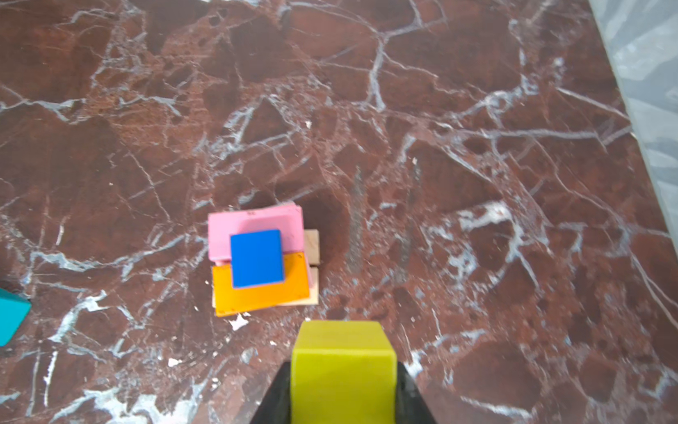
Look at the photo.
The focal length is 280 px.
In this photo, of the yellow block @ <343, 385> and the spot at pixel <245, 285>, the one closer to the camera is the yellow block @ <343, 385>.
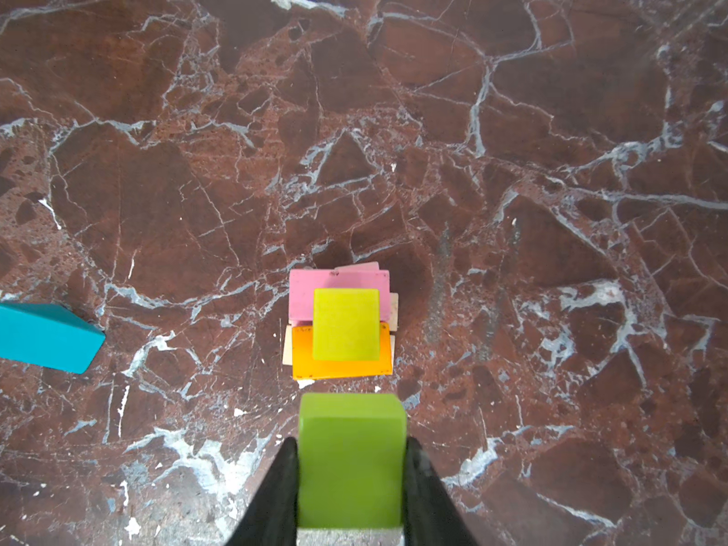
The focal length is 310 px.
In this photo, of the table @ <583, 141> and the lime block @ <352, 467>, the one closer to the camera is the lime block.
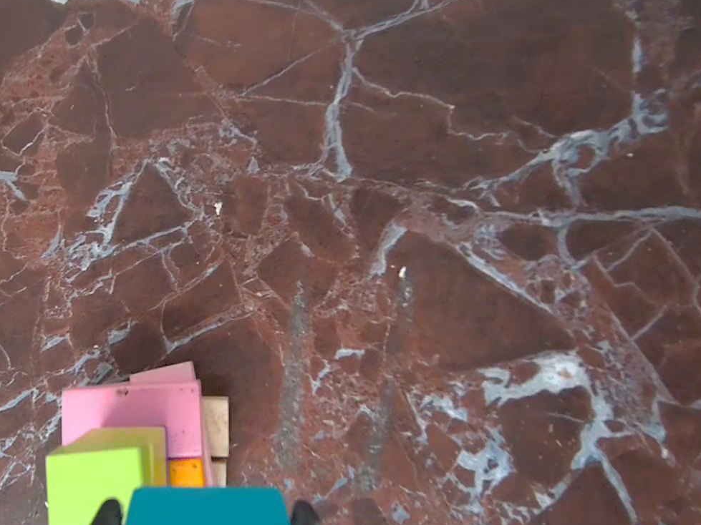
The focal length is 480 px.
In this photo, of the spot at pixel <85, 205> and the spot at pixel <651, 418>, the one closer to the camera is the spot at pixel <85, 205>.
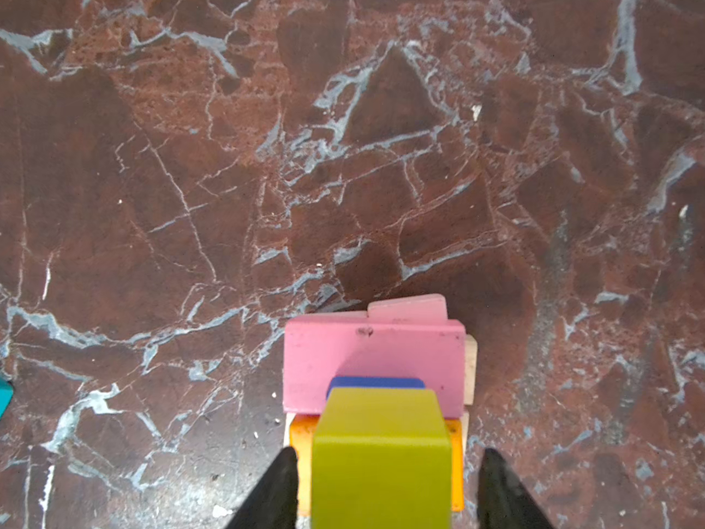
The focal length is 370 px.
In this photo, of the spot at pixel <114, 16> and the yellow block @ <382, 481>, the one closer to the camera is the yellow block @ <382, 481>.
